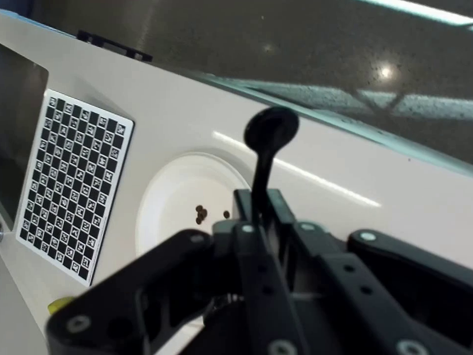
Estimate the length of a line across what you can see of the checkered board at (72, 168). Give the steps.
Physical span ≈ 29.6 cm
Edge pixels: (48, 261), (90, 105)
Span in the image = sqrt((90 - 48)^2 + (261 - 105)^2) = 162 px
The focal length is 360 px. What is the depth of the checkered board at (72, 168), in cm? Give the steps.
Depth = focal length * physical span / span in the image = 360 * 29.6 / 162 = 65.8 cm
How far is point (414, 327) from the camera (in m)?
0.074
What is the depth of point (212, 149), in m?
0.447
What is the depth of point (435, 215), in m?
0.279
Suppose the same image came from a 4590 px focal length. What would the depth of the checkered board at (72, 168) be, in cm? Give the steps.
Depth = focal length * physical span / span in the image = 4590 * 29.6 / 162 = 838.7 cm
